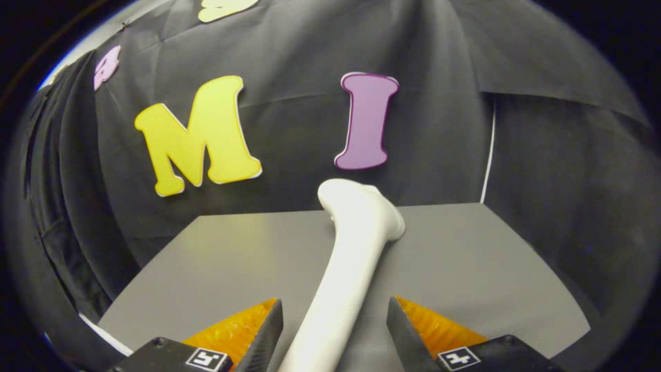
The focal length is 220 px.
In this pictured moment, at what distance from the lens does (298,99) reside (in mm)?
501

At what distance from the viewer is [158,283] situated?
0.601 ft

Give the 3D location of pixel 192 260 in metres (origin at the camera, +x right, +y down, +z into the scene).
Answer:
(-0.180, 0.101, 0.232)

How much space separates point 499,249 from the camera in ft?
0.630

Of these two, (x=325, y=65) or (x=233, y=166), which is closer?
(x=325, y=65)

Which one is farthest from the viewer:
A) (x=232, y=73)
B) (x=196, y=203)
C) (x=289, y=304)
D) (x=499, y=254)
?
(x=196, y=203)

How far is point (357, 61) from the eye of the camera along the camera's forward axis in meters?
0.466

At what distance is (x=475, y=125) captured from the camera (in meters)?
0.464

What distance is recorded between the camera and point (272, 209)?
60.7 centimetres

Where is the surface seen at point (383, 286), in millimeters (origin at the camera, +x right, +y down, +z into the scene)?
(46, 99, 171)

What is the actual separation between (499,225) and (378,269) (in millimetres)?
197

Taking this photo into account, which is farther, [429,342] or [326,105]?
[326,105]

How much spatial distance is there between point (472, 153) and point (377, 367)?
57.9cm

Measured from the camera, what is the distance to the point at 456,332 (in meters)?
0.076

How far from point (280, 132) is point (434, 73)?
1.417 ft

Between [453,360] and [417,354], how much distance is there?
24 millimetres

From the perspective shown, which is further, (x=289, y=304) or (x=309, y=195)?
(x=309, y=195)

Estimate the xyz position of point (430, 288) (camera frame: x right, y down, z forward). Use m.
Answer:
(0.086, 0.099, 0.159)

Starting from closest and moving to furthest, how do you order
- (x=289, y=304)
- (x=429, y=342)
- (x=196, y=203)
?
(x=429, y=342)
(x=289, y=304)
(x=196, y=203)

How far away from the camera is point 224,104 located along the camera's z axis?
0.478 m

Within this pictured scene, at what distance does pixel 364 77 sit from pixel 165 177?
2.022 feet

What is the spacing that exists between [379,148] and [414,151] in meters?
0.095

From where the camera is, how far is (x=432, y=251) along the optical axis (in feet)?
0.696
